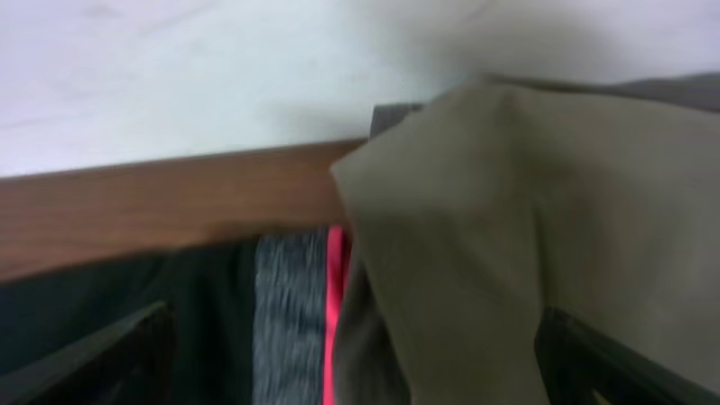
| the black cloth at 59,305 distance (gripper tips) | 214 mm |
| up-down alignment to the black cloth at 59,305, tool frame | 74 mm down |
